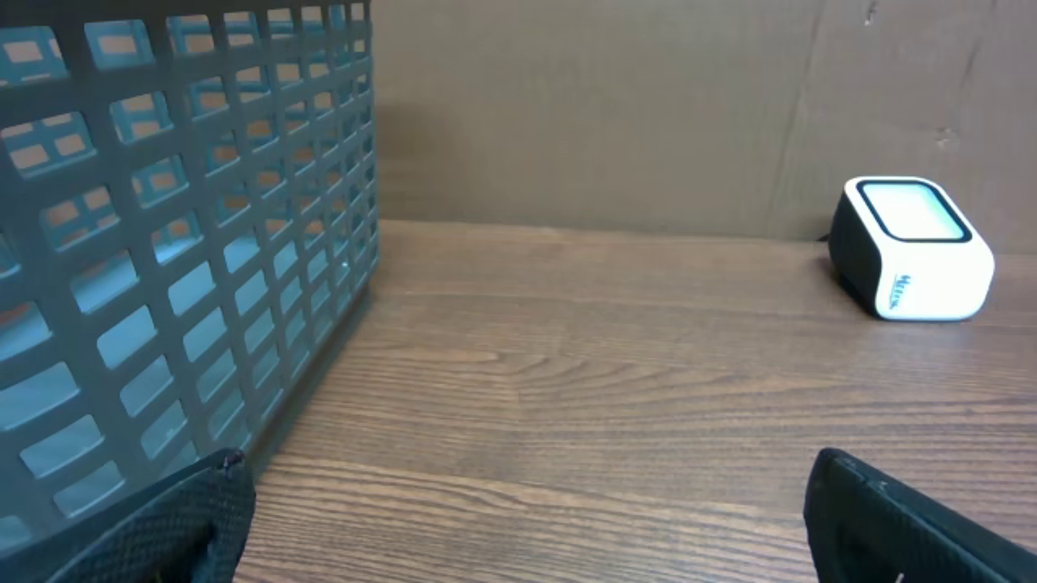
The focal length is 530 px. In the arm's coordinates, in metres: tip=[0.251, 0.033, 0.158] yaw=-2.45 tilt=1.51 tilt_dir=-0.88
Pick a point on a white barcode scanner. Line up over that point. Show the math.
White barcode scanner: pixel (913, 258)
Going straight down, the gripper lands: below the picture
Gap right in the picture: about 0.311 m
Gap up in the picture: about 0.305 m
Picture right, in the arm's axes = (cos(yaw), sin(yaw)) = (cos(-2.45), sin(-2.45)) = (-0.770, -0.638)
Picture up, in the arm's axes = (-sin(yaw), cos(yaw)) = (0.638, -0.770)
Move = gap right * picture right + gap up * picture up = 0.311 * (-0.770, -0.638) + 0.305 * (0.638, -0.770) = (-0.045, -0.433) m
New position = tip + move = (0.251, 0.033) + (-0.045, -0.433) = (0.206, -0.400) m
Length of the move = sqrt((-0.045)^2 + (-0.433)^2) = 0.435 m
Lined up already (within 0.02 m)? 0.435 >= 0.02, so no
